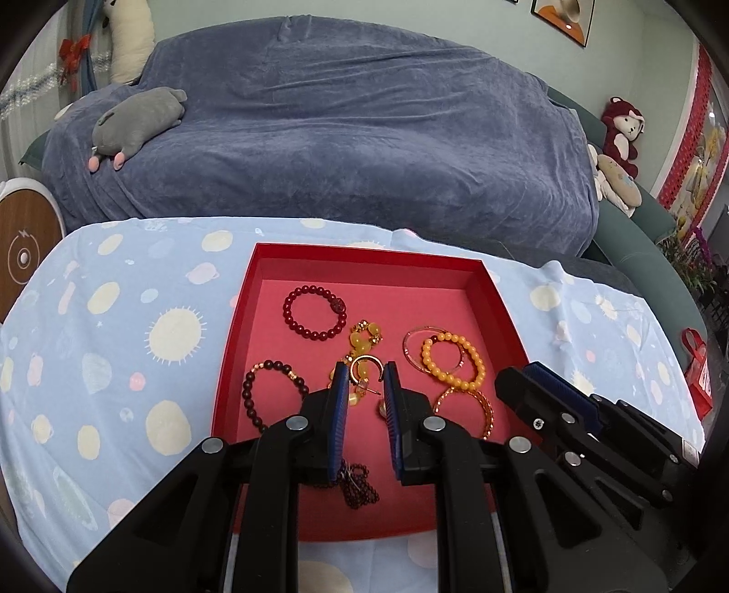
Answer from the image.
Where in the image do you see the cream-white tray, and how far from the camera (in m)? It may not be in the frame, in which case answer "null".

null

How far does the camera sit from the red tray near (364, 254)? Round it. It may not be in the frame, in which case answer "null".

0.28 metres.

